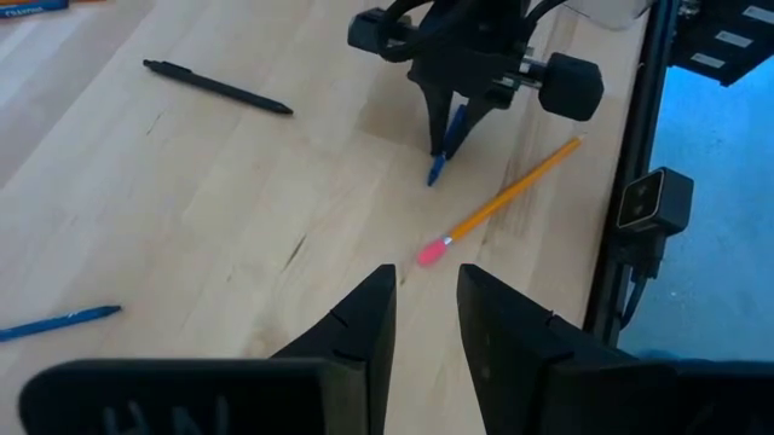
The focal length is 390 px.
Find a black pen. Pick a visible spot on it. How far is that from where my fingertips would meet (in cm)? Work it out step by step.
Where the fingertips would meet: pixel (427, 289), depth ≈ 11.0 cm
Black pen: pixel (165, 68), depth ≈ 35.6 cm
Forward = object depth − fingertip depth = 35.6 − 11.0 = 24.6 cm
Right of the fingertips ≈ -21.7 cm
Down from the fingertips ≈ -15.9 cm
Distance = √(forward² + right² + down²) = √(24.6² + (-21.7)² + (-15.9)²) = 36.5 cm
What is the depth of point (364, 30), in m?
0.29
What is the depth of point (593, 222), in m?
0.34
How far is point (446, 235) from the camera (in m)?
0.33
